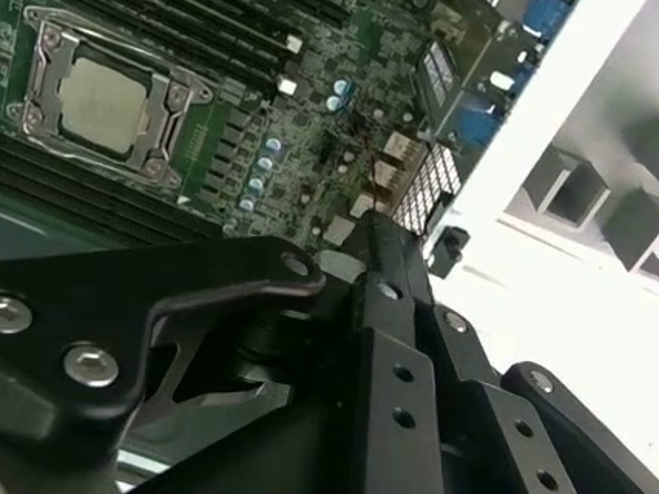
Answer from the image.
Estimate depth: the spot at pixel x=395, y=402.
a. 4.0 cm
b. 41.9 cm
c. 8.7 cm
d. 19.1 cm
-> c
Quick one: depth of the spot at pixel x=635, y=77?
a. 7.9 cm
b. 33.4 cm
c. 16.3 cm
-> b
If I'm looking through this camera, how far away is the spot at pixel x=429, y=437?
a. 4.6 cm
b. 8.3 cm
-> b
How far is the spot at pixel x=255, y=169 away from the spot at pixel x=101, y=385?
a. 29.2 cm
b. 74.0 cm
c. 46.5 cm
d. 117.9 cm
-> a
Need the camera-distance difference: the spot at pixel x=255, y=169 minus the spot at pixel x=101, y=385.
a. 55.8 cm
b. 7.4 cm
c. 14.5 cm
d. 28.5 cm
-> d
is the spot at pixel x=505, y=420 closer than 4 cm to the camera
a. Yes
b. No
-> b
